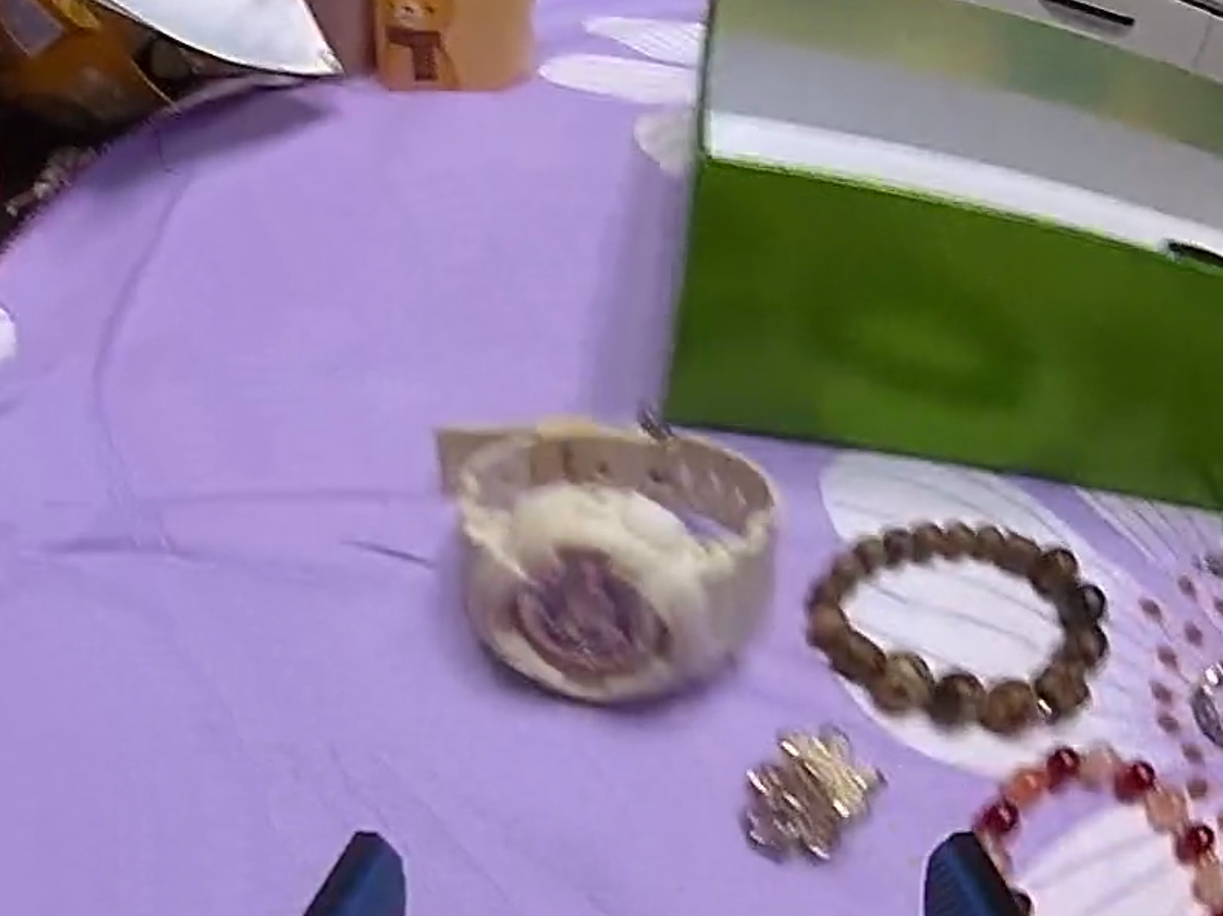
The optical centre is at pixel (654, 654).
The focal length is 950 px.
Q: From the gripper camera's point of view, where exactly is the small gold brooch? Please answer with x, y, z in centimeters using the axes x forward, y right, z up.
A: [15.9, 2.6, -3.3]
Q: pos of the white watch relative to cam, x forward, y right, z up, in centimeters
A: [15.8, -0.9, 0.2]
